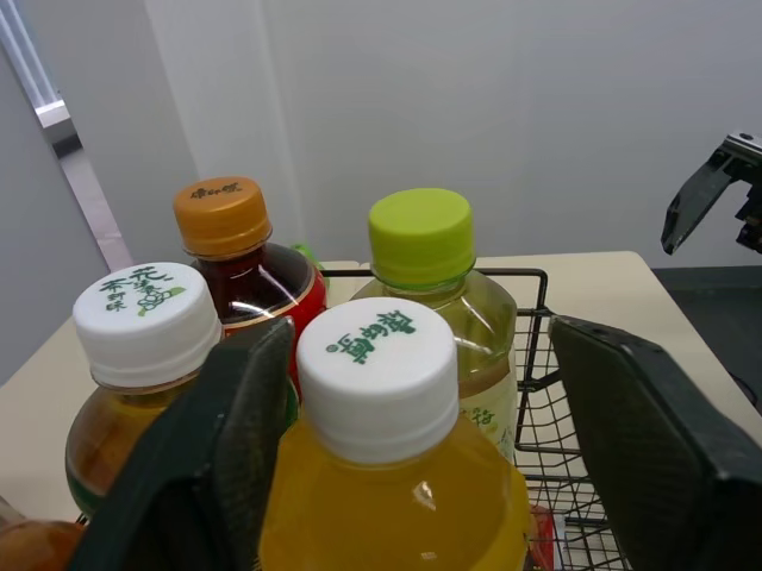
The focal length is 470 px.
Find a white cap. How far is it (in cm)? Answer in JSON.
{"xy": [376, 362], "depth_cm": 7.9}
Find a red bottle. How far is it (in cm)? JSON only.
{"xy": [260, 280], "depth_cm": 16.0}
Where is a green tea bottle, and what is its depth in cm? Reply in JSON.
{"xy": [422, 226], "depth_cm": 11.8}
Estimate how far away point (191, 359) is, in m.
0.10
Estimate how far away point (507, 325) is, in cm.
14.5
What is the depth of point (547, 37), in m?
0.85
